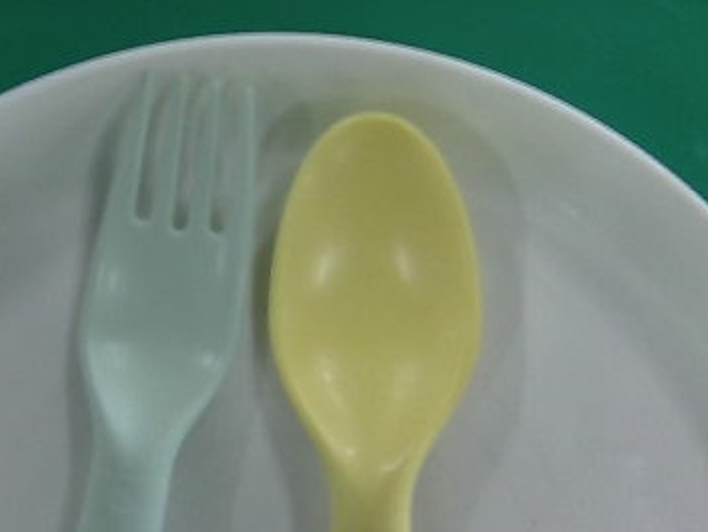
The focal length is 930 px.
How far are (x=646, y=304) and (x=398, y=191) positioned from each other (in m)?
0.044

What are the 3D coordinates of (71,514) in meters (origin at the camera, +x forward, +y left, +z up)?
(0.148, 0.045, -0.039)

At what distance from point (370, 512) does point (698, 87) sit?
0.301ft

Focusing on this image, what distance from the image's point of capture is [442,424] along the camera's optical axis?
5.83 inches

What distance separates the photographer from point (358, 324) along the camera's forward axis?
149mm

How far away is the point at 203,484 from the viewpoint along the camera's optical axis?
0.150 m

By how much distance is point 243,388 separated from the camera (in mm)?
152

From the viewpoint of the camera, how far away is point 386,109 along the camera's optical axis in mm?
150

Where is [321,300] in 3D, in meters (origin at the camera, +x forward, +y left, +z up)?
(0.149, 0.005, -0.005)

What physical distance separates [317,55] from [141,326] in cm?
5.1

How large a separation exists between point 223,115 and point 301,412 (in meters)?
0.049

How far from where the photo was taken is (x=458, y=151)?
0.152m

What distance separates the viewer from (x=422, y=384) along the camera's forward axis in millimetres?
148

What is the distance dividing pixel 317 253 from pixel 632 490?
63 mm

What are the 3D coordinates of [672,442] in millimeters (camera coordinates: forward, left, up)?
(155, -51, -28)

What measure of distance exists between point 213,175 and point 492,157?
4.5 cm

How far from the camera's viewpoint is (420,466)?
148 mm

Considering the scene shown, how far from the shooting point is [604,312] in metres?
0.155
